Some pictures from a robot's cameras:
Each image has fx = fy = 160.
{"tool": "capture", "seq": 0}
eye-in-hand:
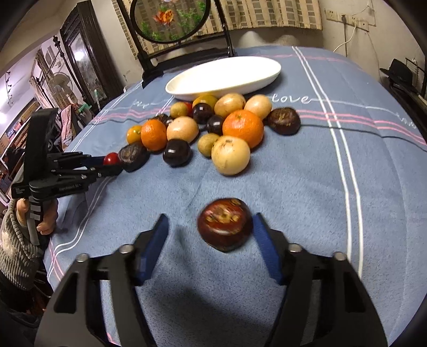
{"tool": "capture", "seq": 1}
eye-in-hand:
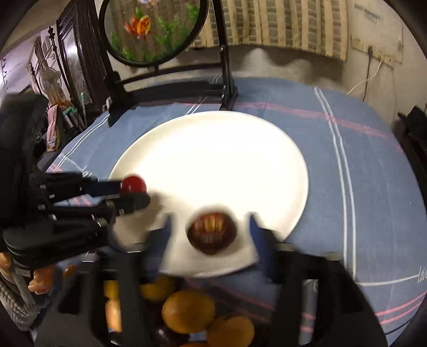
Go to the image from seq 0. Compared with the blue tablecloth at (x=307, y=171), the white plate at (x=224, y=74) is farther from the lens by 223 millimetres.
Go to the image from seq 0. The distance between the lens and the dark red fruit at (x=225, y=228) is 108 millimetres.
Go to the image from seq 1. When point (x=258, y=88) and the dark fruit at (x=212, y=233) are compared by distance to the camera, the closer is the dark fruit at (x=212, y=233).
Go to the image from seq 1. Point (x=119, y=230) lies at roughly 151 millimetres from the camera.
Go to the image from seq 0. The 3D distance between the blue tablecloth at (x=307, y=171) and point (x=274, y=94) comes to 174 millimetres.
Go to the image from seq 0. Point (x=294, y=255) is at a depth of 65 millimetres.
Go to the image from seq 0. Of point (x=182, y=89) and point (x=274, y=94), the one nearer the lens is point (x=274, y=94).
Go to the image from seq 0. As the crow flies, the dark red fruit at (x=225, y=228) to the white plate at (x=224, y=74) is 387 millimetres.
